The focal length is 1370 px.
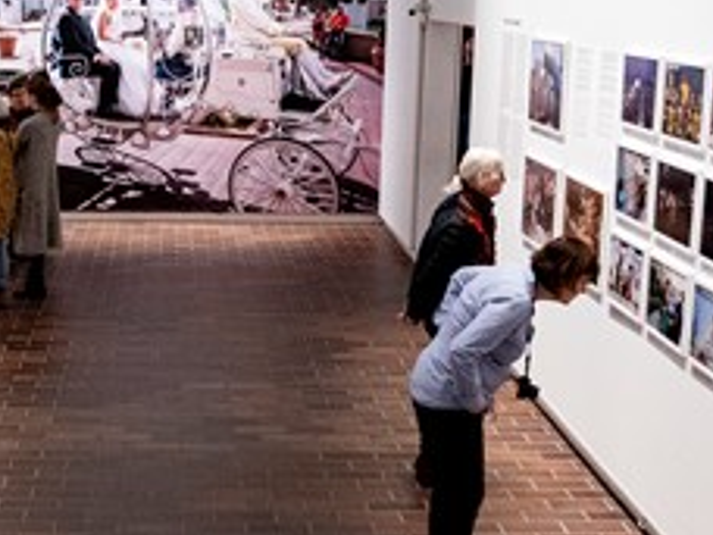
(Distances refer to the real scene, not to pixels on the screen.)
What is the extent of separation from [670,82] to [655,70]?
23 centimetres

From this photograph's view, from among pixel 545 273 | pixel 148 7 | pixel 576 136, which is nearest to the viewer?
pixel 545 273

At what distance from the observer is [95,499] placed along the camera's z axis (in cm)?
766

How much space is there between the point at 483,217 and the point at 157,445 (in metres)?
2.54

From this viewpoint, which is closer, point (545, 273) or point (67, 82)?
point (545, 273)

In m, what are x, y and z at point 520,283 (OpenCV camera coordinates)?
(0.67, 0.07, 5.91)

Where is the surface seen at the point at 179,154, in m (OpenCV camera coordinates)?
(-2.19, -1.40, 16.92)

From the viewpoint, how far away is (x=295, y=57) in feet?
55.2

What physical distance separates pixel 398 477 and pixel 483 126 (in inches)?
150

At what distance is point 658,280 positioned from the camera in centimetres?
737

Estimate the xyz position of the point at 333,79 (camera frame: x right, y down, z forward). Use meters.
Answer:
(-0.30, -2.30, 16.98)

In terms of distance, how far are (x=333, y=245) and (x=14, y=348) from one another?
5.65 metres

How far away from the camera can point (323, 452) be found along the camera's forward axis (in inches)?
341

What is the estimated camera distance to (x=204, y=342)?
36.5 feet

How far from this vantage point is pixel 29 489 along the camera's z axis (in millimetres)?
7742

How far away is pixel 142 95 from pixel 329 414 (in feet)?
27.4

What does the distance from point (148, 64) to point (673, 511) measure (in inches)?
432

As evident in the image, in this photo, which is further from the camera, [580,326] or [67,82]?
[67,82]

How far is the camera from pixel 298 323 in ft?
39.1

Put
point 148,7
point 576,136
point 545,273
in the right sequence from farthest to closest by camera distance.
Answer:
1. point 148,7
2. point 576,136
3. point 545,273

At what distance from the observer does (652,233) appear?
747 centimetres

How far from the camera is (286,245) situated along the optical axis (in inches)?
616

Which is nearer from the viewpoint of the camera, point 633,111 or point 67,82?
point 633,111
